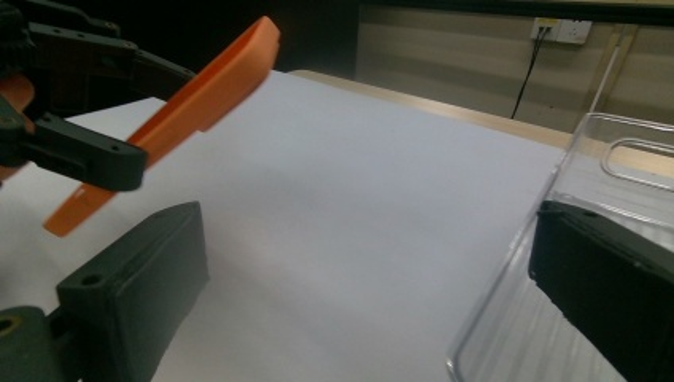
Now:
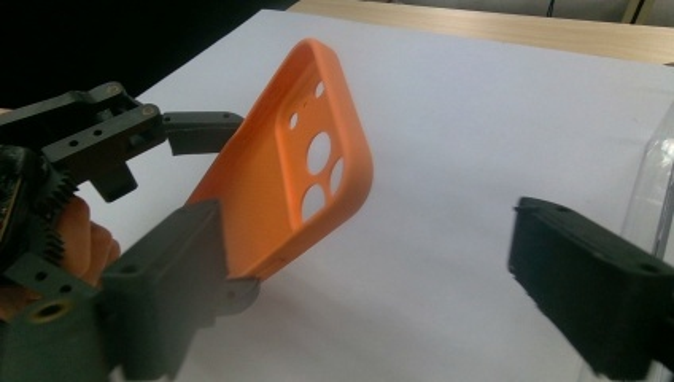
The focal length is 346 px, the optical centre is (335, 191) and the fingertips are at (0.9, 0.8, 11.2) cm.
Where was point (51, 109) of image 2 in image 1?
[56, 7]
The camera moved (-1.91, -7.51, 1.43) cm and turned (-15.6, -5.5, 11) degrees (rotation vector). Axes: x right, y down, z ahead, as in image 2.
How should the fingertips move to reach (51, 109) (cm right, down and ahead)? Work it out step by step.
Match in image 1: (56, 7)
Lens distortion: small
Without the rotation = (56, 7) rotated by (15.6, 5.5, -11) degrees = (24, -49)
Parallax in y = -49 - 109 = -158 px
Pixels from centre = -49 - 191 = -240 px
Depth = (focal length * move down - pixels from centre * move ahead) / parallax = (346 * (-7.51) - (-240) * 1.43) / (-158) = (-2598.46 - (-343.2)) / (-158) = -2255.26 / (-158) = 14.3 cm
Right of the camera ~ -11.9 cm
Down from the camera ~ -3.5 cm
Offset = (right, down, depth) - fingertips = (-11.9, -3.5, 14.3) - (0.9, 0.8, 11.2) = (-12.8, -4.3, 3.1) cm
Between the fingers? no
